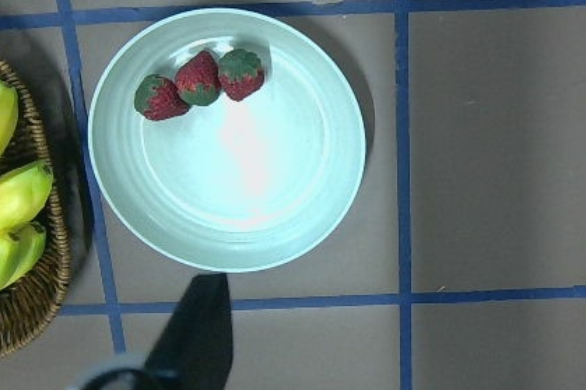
Quick one: is the plate at <244, 199> leftward of the tool tip? -> yes
Please tell me the depth of the plate at <244, 199> as seen from the camera. Answer in m. -> 0.499 m
